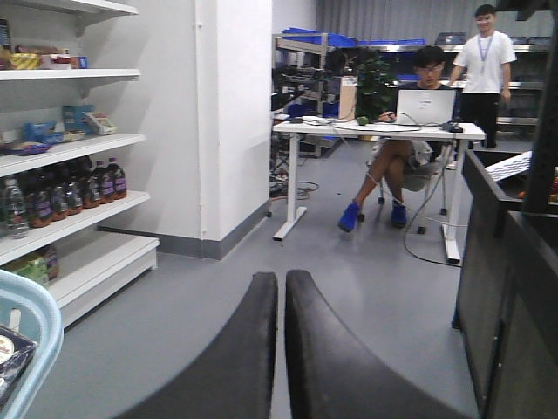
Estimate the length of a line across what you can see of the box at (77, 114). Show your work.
Actual size ≈ 11.5 cm
Edges: (77, 106), (78, 129)
Size in pixels = √((78 − 77)² + (129 − 106)²) = 23 px
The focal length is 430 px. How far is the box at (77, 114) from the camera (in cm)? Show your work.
Depth = focal length × actual size / size in pixels = 430 × 11.5 / 23 = 215.0 cm
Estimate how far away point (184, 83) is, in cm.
227.6
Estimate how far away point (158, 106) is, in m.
2.35
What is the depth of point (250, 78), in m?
2.65
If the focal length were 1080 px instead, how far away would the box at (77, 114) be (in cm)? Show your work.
Depth = focal length × actual size / size in pixels = 1080 × 11.5 / 23 = 540.0 cm
